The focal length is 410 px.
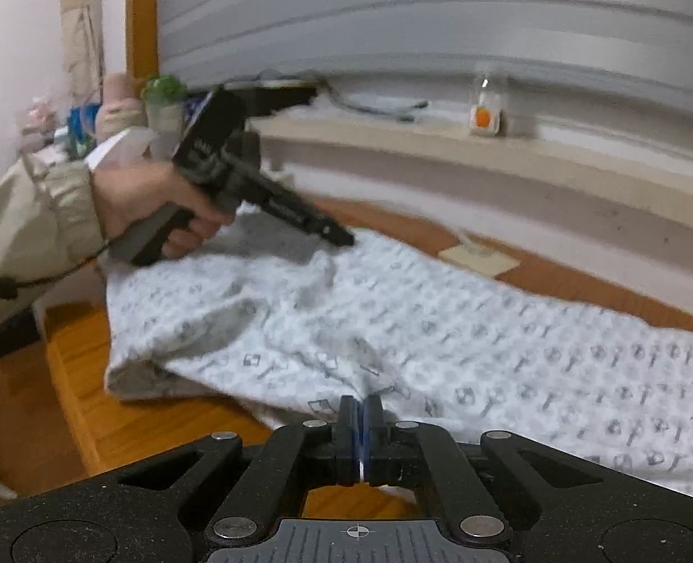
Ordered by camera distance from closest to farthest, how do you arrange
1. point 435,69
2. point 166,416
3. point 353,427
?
point 353,427, point 166,416, point 435,69

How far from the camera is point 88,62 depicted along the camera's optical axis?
1.22 meters

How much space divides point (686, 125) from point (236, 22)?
77.4 centimetres

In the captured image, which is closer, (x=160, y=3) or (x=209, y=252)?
(x=209, y=252)

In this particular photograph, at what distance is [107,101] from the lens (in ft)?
2.61

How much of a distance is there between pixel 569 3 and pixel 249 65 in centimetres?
57.2

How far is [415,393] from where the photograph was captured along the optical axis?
199mm

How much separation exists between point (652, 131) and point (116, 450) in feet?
1.73

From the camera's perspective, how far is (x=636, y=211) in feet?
1.01

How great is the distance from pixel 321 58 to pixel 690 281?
0.57m

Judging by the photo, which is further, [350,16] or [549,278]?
[350,16]

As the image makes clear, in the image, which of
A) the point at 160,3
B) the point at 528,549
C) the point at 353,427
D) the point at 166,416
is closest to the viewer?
the point at 528,549

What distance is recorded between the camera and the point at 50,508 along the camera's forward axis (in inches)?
2.00

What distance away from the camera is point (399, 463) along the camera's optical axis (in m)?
0.09

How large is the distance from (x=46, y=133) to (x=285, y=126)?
4.633 ft

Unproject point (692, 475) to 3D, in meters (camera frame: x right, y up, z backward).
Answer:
(0.170, -0.093, -0.140)

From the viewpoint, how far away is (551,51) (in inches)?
14.38

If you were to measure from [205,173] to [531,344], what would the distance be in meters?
0.27

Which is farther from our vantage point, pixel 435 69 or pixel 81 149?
pixel 81 149

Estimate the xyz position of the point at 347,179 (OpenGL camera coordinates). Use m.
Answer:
(0.000, 0.131, -0.537)

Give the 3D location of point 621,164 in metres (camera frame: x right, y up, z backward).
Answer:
(0.256, 0.113, -0.326)

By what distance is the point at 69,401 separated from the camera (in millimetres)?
224

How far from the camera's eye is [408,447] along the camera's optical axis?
9.5 cm
